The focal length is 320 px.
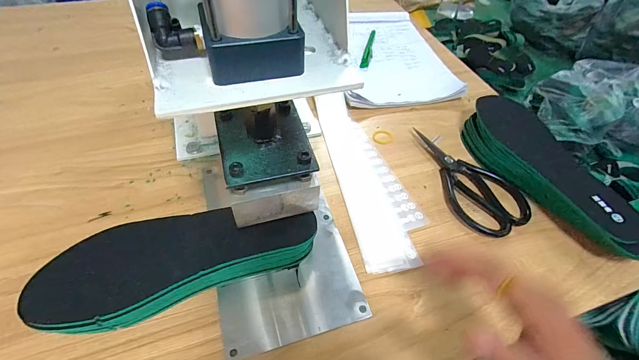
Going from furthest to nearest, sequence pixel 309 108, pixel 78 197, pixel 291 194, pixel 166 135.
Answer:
pixel 309 108 > pixel 166 135 > pixel 78 197 > pixel 291 194

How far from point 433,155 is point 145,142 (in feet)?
1.36

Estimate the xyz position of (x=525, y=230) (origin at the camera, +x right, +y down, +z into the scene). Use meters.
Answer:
(0.252, 0.062, 0.387)

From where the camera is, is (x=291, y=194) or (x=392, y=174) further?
(x=392, y=174)

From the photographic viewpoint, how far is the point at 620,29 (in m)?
1.97

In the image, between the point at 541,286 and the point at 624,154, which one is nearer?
the point at 541,286

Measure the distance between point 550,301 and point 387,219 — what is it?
0.19 metres

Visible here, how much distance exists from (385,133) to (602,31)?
2.51 metres

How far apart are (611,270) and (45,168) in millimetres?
702

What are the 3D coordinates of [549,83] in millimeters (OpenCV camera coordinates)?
(1151, -481, 1583)

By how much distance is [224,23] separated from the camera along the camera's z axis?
7.19 inches

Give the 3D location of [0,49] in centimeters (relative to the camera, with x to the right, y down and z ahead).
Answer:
(-58.1, -23.6, 57.5)

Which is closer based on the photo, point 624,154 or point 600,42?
point 624,154

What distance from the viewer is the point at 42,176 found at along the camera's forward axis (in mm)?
405

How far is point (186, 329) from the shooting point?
29.9 centimetres

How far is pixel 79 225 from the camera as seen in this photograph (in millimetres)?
360

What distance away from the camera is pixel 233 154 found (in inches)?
10.49

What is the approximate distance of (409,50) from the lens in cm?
63.3

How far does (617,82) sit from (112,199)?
243.0 centimetres

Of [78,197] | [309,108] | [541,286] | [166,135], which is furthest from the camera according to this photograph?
[309,108]

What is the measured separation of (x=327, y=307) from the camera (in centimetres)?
32.0

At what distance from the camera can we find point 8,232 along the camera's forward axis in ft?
1.15

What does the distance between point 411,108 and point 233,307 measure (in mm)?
400
